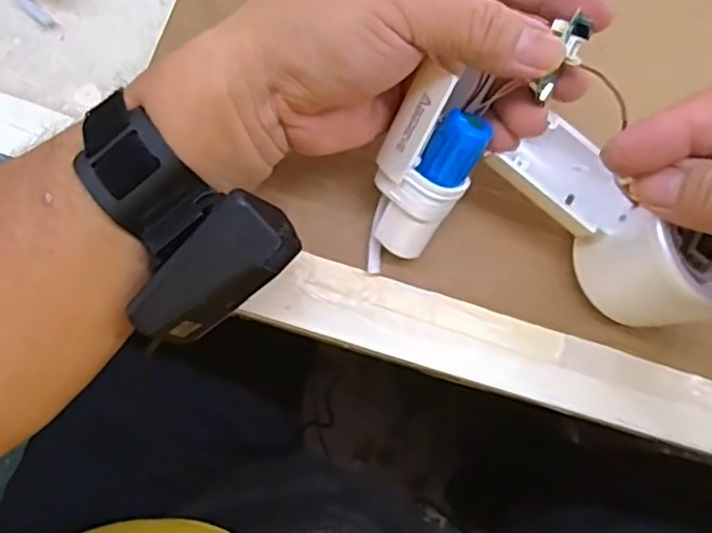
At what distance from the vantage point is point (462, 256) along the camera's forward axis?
12.24 inches

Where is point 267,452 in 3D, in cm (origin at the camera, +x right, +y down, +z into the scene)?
(-6.3, 12.9, 46.5)

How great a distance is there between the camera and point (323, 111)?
0.25m

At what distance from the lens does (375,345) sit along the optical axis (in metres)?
0.31

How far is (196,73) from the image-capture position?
0.23m

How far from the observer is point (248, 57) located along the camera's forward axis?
22.8cm

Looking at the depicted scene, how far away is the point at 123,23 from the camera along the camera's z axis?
32.2 centimetres

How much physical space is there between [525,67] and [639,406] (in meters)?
0.17

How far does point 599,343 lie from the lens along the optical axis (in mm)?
313

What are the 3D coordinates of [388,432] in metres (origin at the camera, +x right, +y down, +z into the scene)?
(0.043, 0.241, 0.994)

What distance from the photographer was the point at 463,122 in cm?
25.8

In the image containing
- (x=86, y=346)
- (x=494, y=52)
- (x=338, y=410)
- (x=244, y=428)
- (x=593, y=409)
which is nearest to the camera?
(x=494, y=52)

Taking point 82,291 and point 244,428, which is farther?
point 244,428

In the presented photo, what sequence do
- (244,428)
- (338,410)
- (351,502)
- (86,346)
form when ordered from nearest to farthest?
(86,346)
(351,502)
(244,428)
(338,410)

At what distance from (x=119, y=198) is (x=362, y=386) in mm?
804

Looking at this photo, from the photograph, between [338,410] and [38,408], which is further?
[338,410]

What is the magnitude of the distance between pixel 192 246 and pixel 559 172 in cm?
16.6

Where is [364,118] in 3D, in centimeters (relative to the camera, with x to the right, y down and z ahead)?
(0.3, -6.2, 26.7)

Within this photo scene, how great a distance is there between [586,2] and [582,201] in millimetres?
90

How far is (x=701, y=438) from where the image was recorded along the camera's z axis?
308 millimetres

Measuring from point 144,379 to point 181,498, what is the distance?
8.7 cm

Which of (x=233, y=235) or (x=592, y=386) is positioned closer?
(x=233, y=235)
